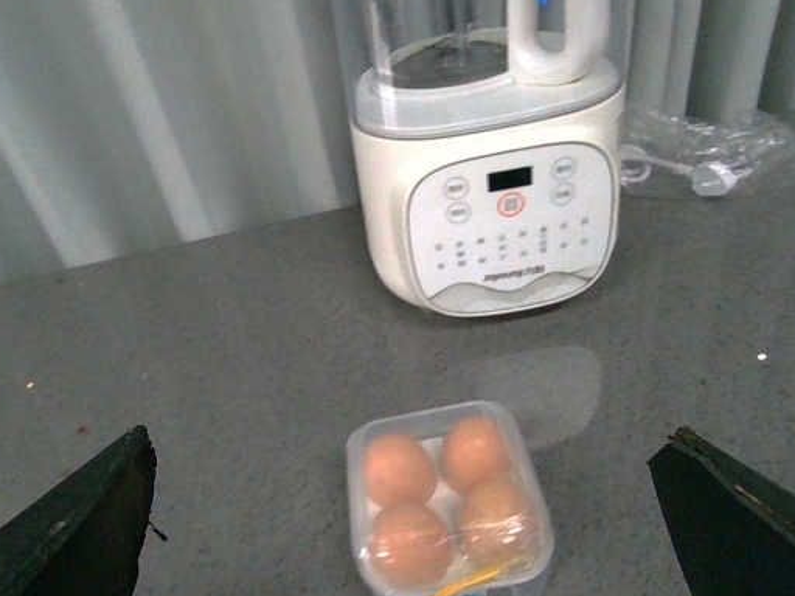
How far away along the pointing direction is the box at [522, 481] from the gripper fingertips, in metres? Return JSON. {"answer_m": 0.150}
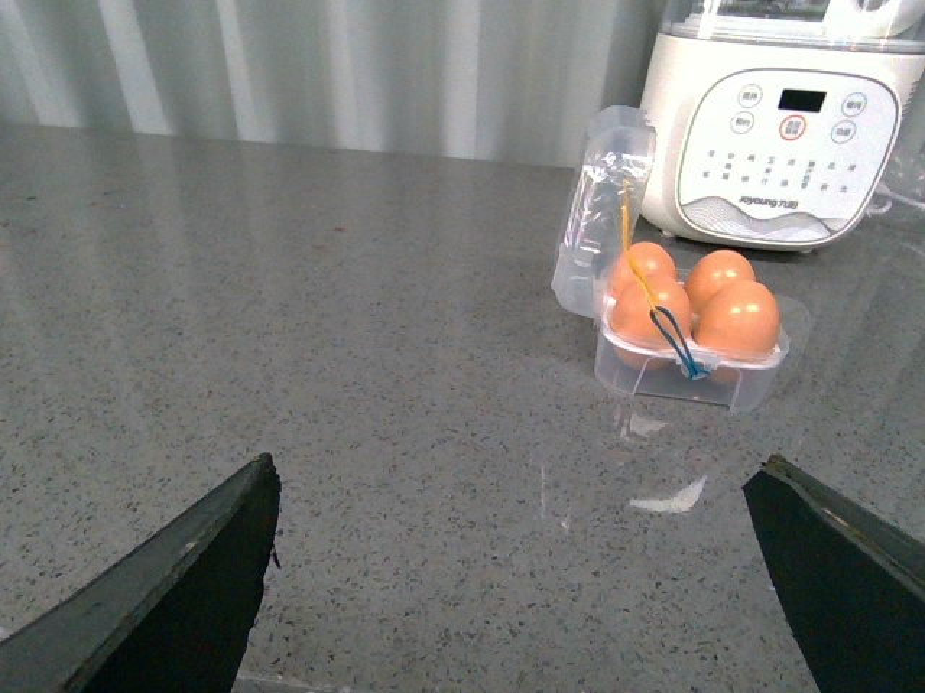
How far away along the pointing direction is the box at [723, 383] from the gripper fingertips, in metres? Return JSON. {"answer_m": 0.182}
